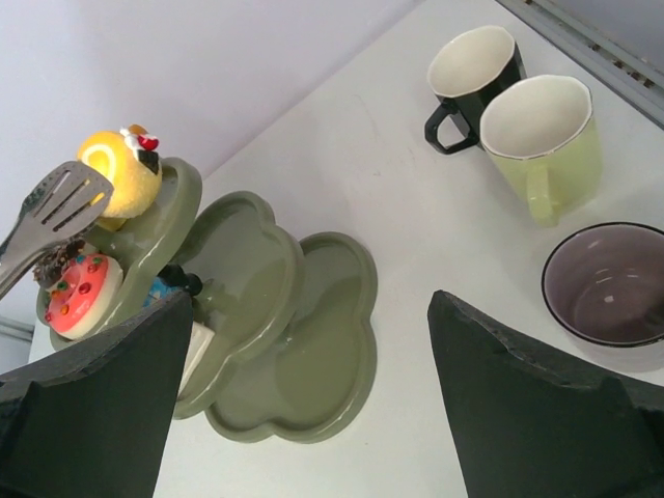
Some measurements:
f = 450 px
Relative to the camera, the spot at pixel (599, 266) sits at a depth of 34.6 centimeters.
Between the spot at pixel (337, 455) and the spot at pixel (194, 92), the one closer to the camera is the spot at pixel (337, 455).
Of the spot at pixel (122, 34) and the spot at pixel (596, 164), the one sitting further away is the spot at pixel (122, 34).
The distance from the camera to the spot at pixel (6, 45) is 59.5 centimeters.
